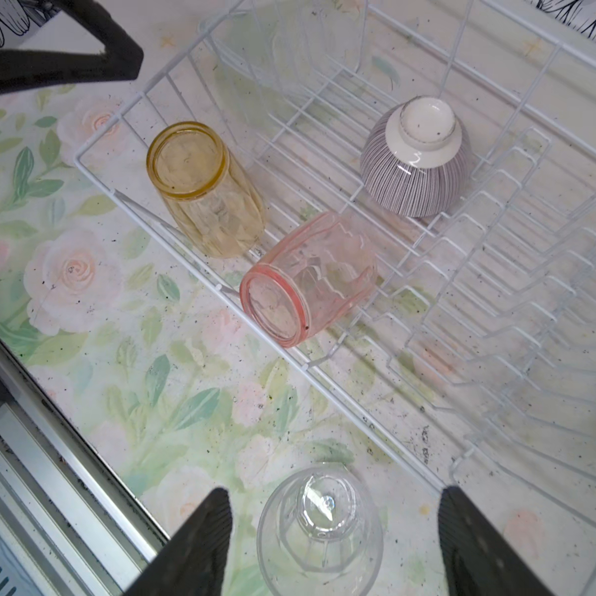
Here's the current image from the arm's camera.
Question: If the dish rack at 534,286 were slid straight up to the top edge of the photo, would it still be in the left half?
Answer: no

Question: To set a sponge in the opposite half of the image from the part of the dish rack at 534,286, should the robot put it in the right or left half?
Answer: left

